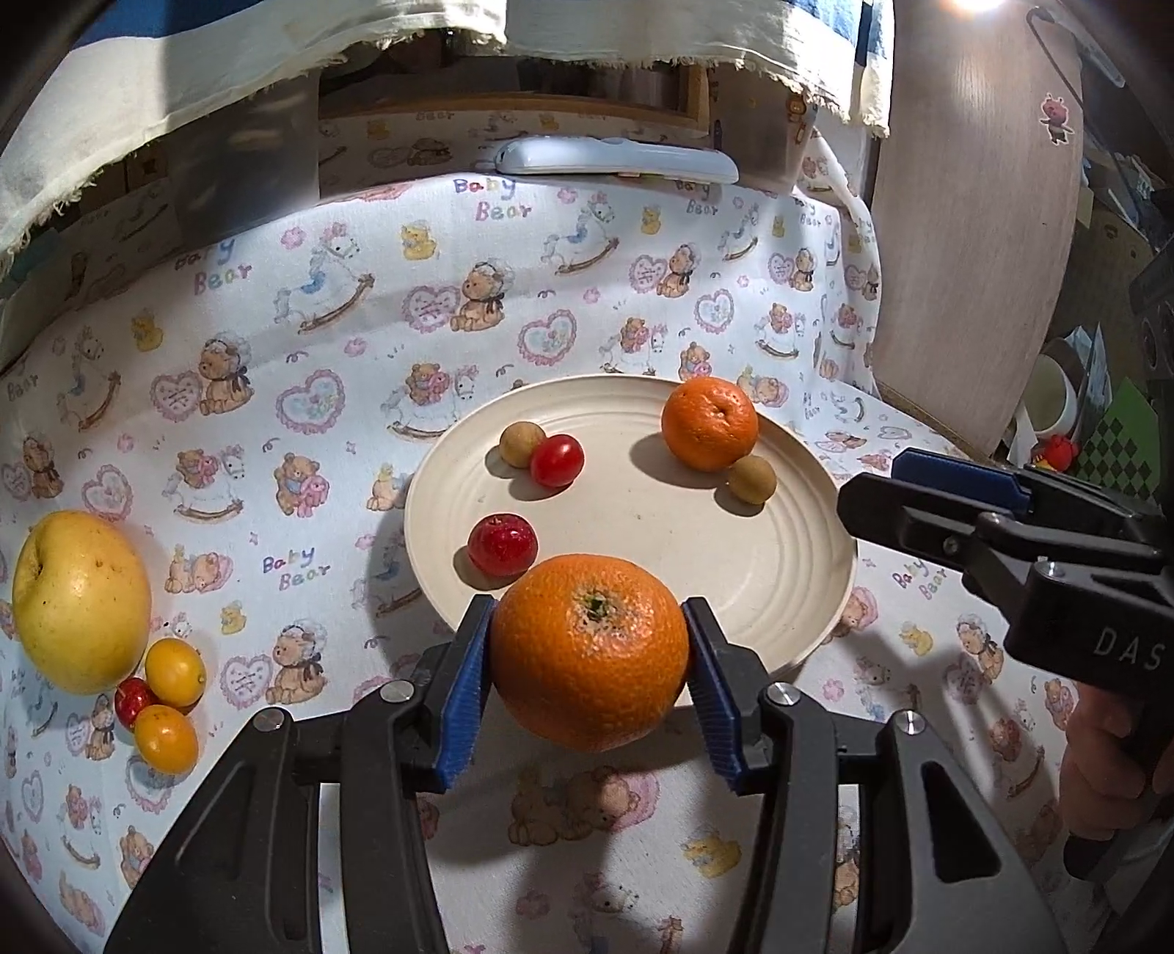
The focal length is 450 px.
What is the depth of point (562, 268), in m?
0.217
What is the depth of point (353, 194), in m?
0.151
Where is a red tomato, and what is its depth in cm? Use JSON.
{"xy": [556, 461], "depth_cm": 20.8}
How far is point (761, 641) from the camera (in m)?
0.151
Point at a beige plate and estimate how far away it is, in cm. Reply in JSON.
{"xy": [776, 571], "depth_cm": 18.4}
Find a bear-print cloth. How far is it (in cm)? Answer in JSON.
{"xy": [246, 409], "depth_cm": 16.6}
